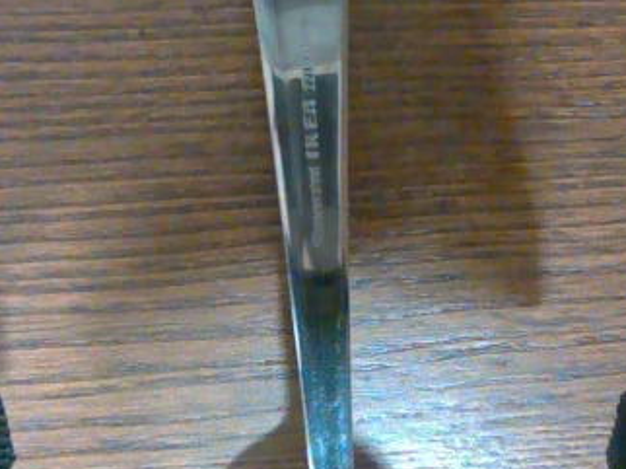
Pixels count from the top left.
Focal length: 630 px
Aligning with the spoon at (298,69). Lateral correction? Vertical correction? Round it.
Left 0cm, then up 5cm
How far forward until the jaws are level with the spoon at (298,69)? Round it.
3cm
